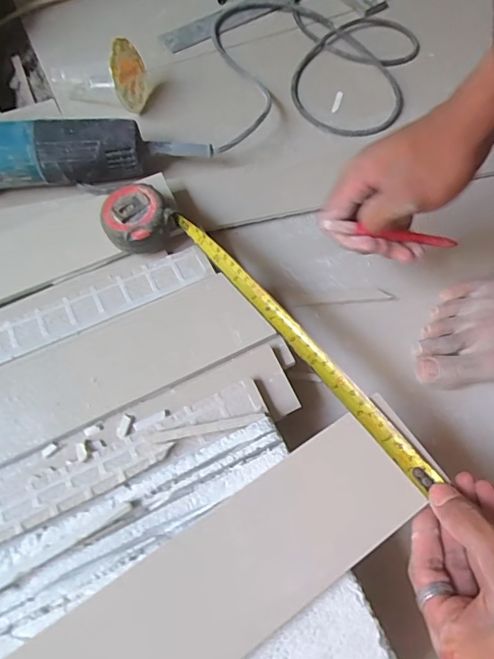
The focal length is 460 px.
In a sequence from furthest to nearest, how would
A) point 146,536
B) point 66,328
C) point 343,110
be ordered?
point 343,110 > point 66,328 > point 146,536

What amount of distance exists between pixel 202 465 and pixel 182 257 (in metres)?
0.196

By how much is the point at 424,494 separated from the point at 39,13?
2.432ft

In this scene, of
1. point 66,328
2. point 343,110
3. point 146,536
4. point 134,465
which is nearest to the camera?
point 146,536

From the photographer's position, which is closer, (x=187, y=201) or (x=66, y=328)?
(x=66, y=328)

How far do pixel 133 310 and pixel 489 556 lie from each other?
0.315 meters

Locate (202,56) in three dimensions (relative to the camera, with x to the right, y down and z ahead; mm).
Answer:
(-57, -355, 602)

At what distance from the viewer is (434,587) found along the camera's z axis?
10.39 inches

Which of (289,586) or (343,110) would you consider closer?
(289,586)

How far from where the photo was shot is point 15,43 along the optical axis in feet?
2.021

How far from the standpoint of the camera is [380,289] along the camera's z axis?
0.452m

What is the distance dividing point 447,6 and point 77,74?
51.5 cm

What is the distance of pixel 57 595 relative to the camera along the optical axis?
29.3 cm

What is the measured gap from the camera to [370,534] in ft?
0.957

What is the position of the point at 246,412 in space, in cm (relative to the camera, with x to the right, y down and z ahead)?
(0.0, 6.5, 36.3)

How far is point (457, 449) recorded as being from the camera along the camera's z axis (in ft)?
1.277

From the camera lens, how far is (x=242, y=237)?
1.605 ft

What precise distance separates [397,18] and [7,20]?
0.525m

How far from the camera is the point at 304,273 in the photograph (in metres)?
0.467

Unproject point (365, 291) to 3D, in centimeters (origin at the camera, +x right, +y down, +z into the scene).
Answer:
(11.8, -3.8, 45.2)

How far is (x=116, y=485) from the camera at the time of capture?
338 mm

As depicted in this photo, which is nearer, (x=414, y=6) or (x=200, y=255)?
(x=200, y=255)

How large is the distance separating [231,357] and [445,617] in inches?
9.13
